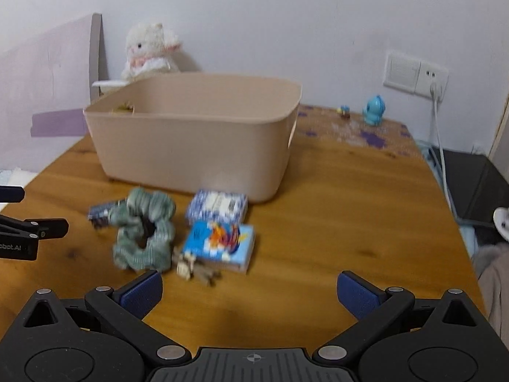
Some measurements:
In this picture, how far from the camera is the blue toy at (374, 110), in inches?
21.9 inches.
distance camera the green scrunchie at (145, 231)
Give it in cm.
27.6 centimetres.
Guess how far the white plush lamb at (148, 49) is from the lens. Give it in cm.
53.2 centimetres.
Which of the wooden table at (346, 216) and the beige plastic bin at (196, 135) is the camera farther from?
The wooden table.
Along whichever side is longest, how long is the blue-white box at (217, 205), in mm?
70 millimetres.
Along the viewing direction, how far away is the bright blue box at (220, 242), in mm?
272 millimetres.
